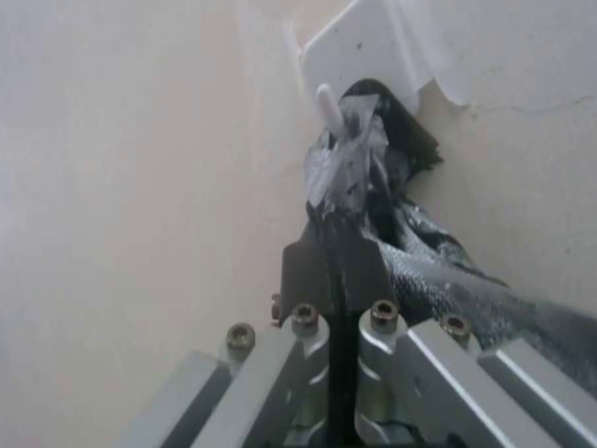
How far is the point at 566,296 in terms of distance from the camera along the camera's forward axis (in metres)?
0.127

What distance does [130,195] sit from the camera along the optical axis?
306 mm

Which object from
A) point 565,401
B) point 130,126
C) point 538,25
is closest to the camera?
point 565,401

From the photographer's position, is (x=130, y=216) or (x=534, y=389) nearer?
(x=534, y=389)

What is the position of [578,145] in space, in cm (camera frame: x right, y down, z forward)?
(10.5, -2.2, 12.0)

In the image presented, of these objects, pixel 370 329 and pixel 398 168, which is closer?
pixel 370 329

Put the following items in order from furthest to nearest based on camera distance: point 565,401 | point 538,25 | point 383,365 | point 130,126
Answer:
point 130,126 > point 538,25 > point 383,365 > point 565,401

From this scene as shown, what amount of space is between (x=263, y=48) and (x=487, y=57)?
121 mm

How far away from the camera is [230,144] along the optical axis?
0.725ft

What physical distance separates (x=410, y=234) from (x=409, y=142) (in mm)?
35

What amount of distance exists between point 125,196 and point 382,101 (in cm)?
26.8

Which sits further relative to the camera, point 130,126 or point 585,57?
point 130,126

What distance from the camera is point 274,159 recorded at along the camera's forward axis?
0.658 ft

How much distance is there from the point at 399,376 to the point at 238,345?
1.72 inches

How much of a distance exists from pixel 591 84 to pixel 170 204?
265 mm

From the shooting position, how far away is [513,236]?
135mm

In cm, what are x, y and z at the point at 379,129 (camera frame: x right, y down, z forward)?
(3.5, -3.0, 13.8)

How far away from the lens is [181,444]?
6.4 centimetres

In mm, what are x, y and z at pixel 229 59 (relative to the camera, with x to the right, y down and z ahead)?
(-46, -82, 214)

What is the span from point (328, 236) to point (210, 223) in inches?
5.67

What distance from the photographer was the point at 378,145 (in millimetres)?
135

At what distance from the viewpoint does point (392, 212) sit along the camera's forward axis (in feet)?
0.436

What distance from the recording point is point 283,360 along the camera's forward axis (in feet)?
0.248
